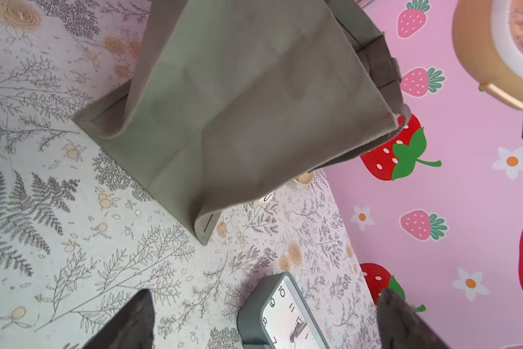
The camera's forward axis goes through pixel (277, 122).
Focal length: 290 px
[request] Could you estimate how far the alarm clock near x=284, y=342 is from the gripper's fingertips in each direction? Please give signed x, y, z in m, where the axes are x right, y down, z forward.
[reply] (0.019, 0.203, 0.284)
